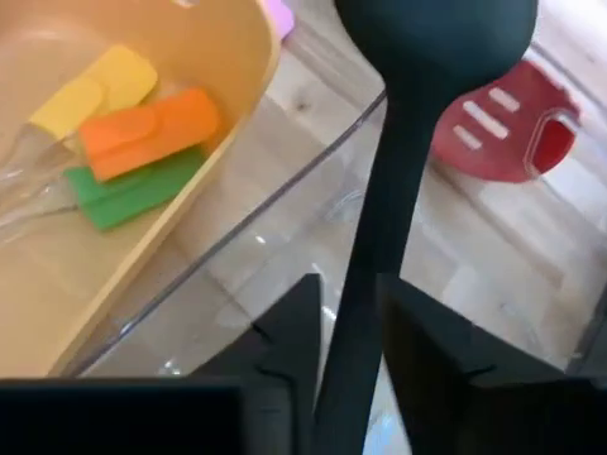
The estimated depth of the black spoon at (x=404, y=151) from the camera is 0.13 m.
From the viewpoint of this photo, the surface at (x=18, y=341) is 0.17 m away.
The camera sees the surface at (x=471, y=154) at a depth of 0.23 m.
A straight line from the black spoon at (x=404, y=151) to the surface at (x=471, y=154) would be 0.12 m long.
